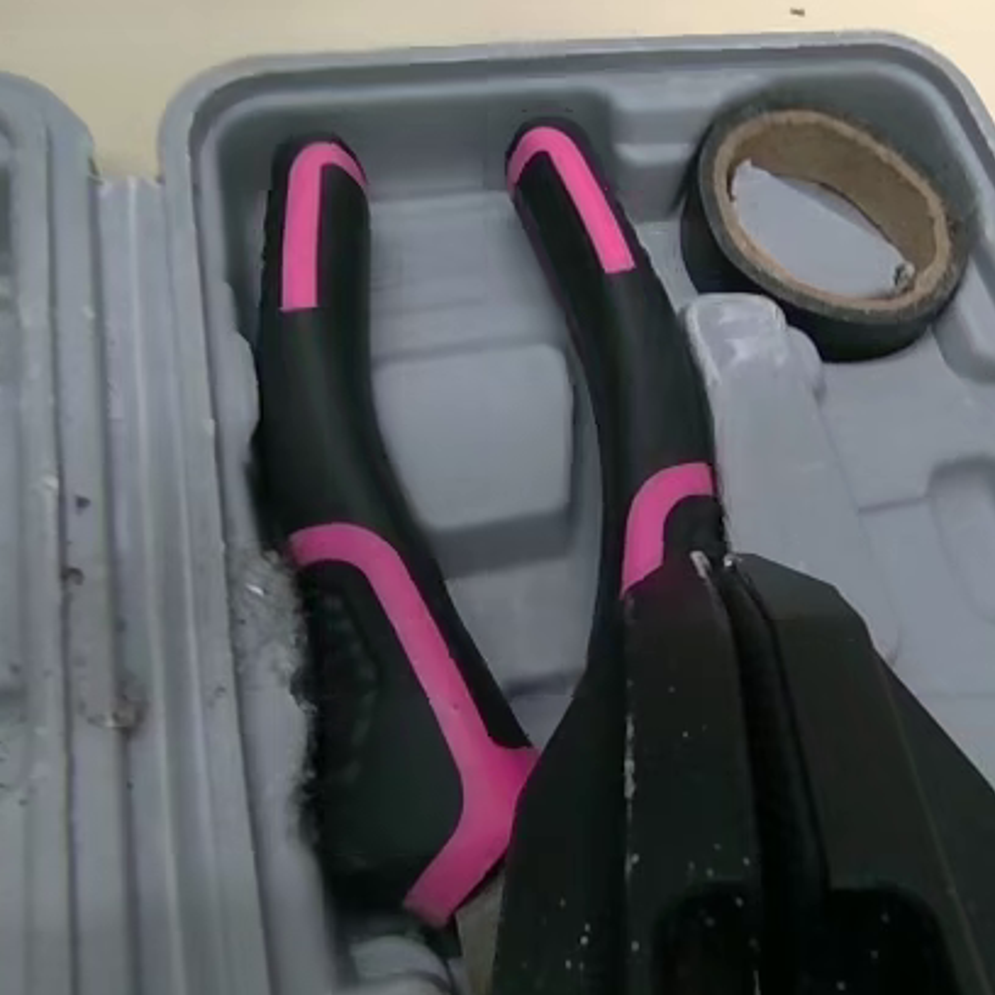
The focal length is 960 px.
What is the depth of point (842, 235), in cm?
14.5
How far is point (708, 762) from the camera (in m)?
0.06
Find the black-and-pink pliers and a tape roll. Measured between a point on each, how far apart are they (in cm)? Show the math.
Black-and-pink pliers: pixel (376, 647), depth: about 9.8 cm
Tape roll: pixel (835, 225), depth: about 14.5 cm
Gap across the image: about 8.1 cm
Depth gap = 14.5 - 9.8 = 4.7 cm
Straight-line distance = sqrt(gap across the image^2 + depth gap^2) = sqrt(8.1^2 + 4.7^2) = 9.4 cm
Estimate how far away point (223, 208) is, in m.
0.12
